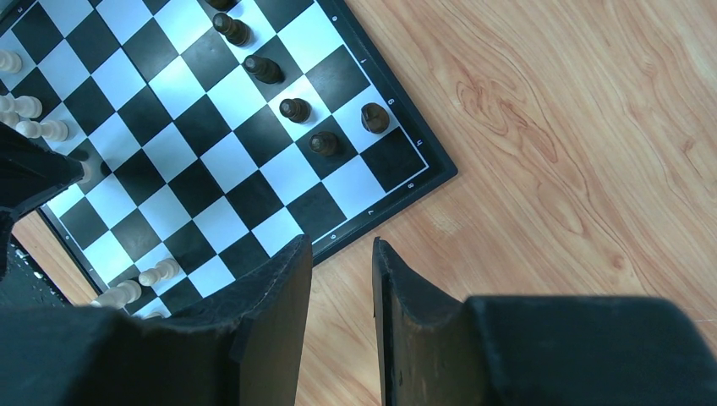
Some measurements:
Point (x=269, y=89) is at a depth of 24.1 cm.
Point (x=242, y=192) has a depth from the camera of 25.5 cm.
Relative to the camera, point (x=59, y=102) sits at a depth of 26.6 cm.
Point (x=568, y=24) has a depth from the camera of 22.4 cm.
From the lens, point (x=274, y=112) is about 24.3 cm away.
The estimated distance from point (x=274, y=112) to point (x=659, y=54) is 24.3 cm.
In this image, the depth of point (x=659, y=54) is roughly 21.9 cm.
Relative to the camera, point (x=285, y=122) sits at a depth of 24.3 cm.
